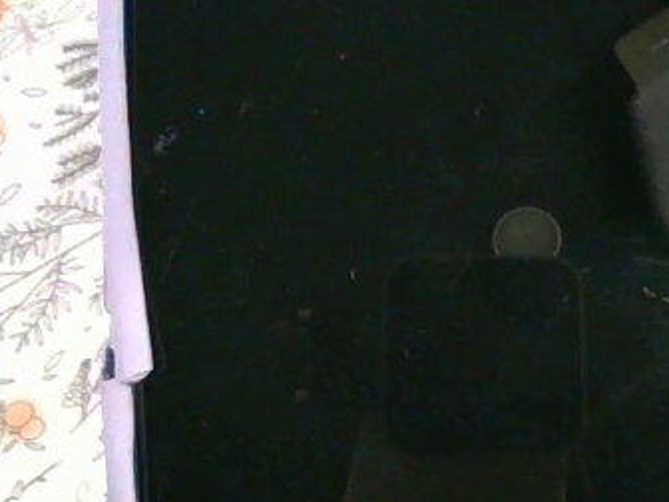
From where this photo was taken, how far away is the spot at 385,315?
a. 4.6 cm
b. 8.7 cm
b. 8.7 cm
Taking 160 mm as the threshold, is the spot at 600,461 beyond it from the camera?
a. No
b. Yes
a. No
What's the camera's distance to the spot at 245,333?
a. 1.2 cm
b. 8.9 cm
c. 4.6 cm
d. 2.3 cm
b. 8.9 cm
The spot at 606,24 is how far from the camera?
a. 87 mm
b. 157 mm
a. 87 mm
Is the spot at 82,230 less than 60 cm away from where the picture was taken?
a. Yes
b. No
a. Yes
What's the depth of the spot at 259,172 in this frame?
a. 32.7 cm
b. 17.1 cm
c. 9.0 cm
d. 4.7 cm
c. 9.0 cm
